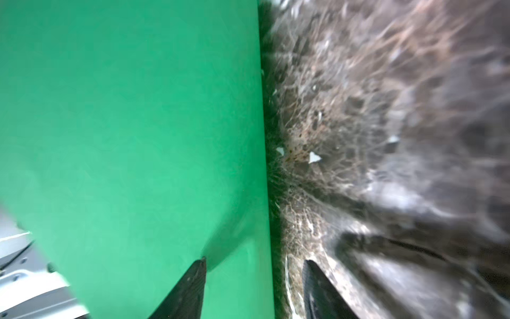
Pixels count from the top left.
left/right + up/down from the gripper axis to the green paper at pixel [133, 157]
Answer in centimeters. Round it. left by 6 cm and up by 5 cm
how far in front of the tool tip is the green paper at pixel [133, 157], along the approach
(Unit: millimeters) 12 mm
